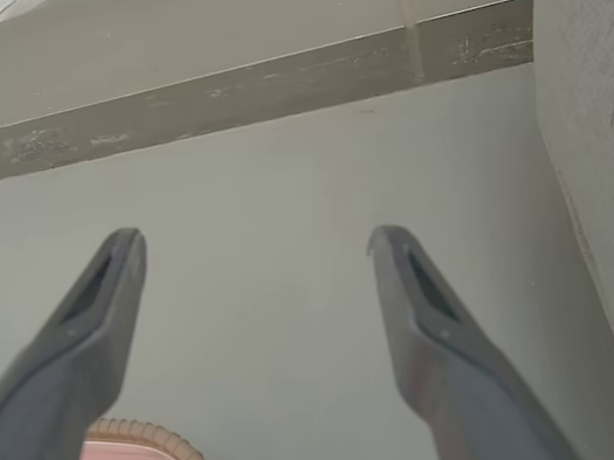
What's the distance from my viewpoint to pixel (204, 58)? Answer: About 55.1 centimetres.
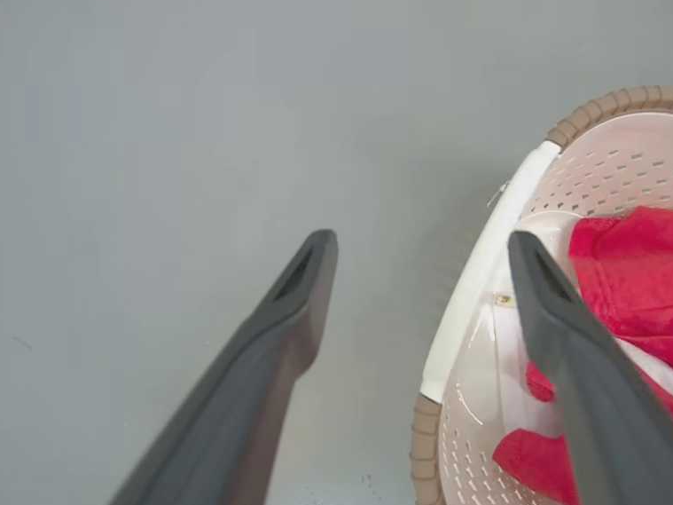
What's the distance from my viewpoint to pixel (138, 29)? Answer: About 33.2 centimetres.
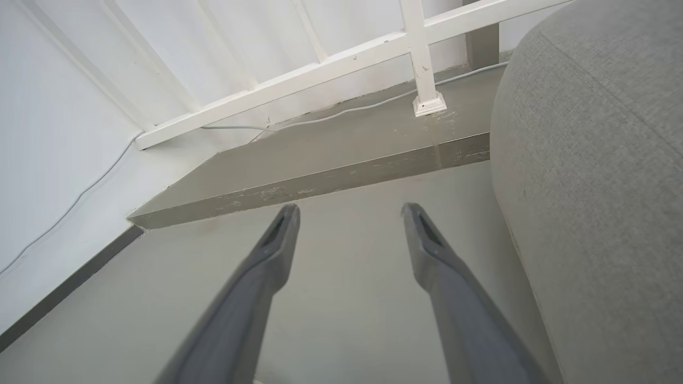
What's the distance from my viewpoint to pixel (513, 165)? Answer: About 26.2 centimetres.
